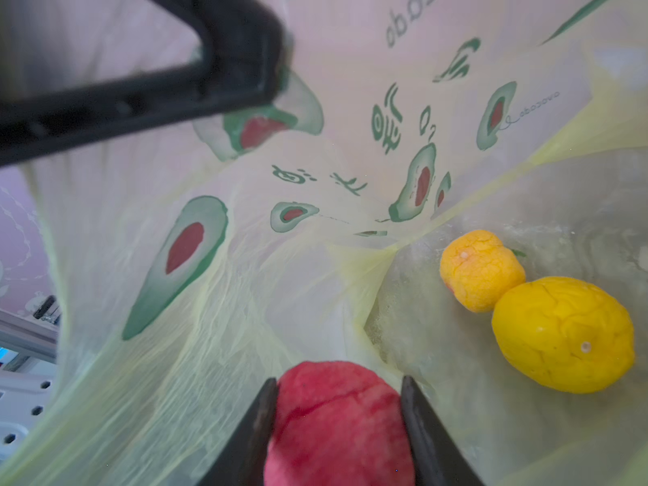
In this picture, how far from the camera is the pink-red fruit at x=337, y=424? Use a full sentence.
The distance from the camera to the pink-red fruit at x=337, y=424 is 0.080 m.
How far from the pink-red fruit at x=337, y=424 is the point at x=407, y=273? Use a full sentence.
The straight-line distance between the point at x=407, y=273 and the pink-red fruit at x=337, y=424 is 0.255 m.
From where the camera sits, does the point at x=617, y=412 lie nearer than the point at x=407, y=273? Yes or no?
yes
